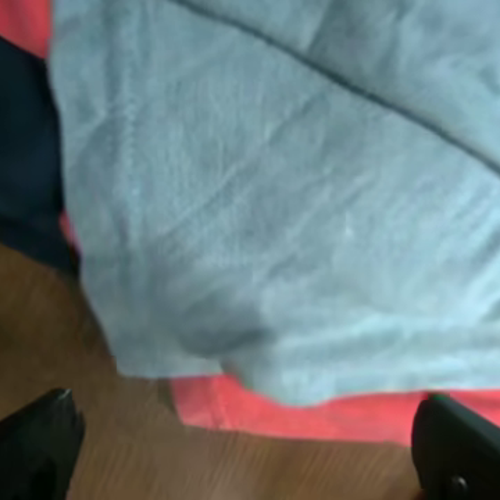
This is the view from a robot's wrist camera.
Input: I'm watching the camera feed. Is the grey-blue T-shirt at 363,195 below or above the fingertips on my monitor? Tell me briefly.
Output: The grey-blue T-shirt at 363,195 appears above the fingertips in the photo.
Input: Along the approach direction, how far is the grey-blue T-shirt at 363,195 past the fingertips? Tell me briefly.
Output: Around 4.8 cm to go.
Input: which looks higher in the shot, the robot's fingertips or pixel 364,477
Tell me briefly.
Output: In the shot, the robot's fingertips appear higher than pixel 364,477.
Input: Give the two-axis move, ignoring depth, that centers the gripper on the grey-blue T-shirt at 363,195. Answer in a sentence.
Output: Go 3.2 cm to the right and 3.3 cm up.
